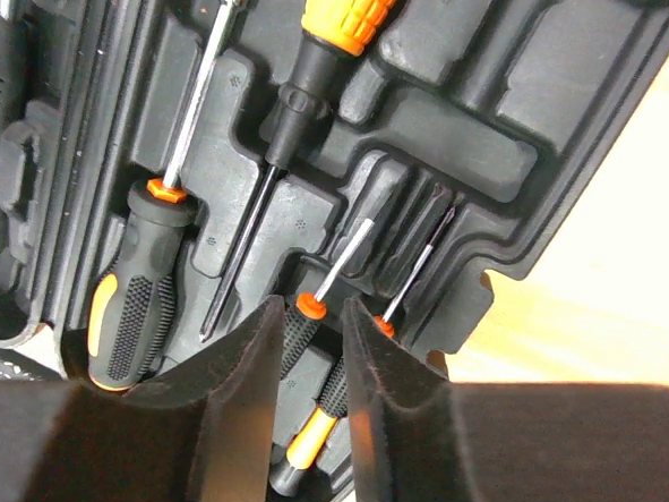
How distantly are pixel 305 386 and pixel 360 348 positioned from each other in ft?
0.277

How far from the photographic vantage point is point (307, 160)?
163mm

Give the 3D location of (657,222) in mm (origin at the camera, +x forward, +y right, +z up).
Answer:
(148, 109, 10)

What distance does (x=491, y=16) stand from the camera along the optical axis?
0.413ft

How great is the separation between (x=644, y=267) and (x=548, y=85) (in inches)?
3.08

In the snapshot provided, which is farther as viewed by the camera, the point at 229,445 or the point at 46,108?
the point at 46,108

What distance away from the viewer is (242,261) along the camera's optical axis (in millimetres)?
166

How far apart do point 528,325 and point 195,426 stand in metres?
0.147

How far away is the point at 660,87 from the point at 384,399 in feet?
0.452

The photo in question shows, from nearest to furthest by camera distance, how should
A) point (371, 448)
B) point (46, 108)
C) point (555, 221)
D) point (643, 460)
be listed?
1. point (643, 460)
2. point (371, 448)
3. point (555, 221)
4. point (46, 108)

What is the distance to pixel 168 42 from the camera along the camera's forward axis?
14.4 cm

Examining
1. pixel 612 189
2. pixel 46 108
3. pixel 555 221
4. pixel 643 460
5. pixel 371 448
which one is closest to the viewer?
pixel 643 460

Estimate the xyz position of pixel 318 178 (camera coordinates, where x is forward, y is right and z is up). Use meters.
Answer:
(0.156, -0.006, 0.026)

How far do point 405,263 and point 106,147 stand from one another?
114 millimetres

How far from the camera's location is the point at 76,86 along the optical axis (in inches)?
5.91

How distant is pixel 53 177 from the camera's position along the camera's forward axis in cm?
16.4

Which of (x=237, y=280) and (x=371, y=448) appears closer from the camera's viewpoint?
(x=371, y=448)

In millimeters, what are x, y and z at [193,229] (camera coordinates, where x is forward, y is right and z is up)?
(174, -56, 8)

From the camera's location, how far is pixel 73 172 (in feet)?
0.536

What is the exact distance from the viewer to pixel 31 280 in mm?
183

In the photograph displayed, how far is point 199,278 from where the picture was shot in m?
0.182

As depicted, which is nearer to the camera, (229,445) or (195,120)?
(229,445)

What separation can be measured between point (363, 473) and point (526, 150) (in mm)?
114
